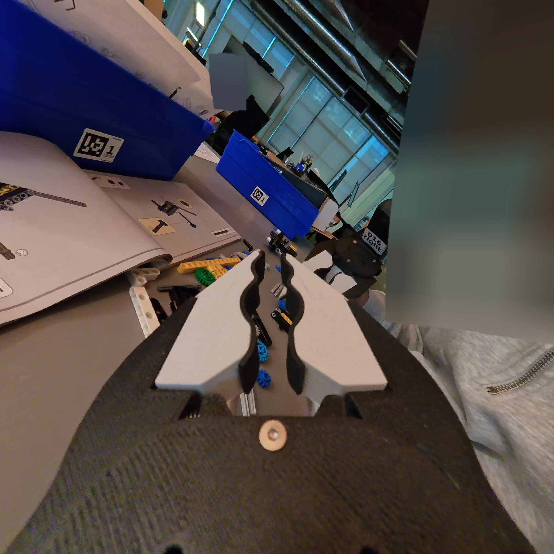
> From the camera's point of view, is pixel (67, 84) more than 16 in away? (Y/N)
N
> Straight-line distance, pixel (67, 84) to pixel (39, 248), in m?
around 0.125 m
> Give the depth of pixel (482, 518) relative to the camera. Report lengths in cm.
around 4.2 cm
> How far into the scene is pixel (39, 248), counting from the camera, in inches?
around 5.2 in
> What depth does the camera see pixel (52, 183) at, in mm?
around 158 mm
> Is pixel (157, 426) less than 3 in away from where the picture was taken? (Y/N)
Y
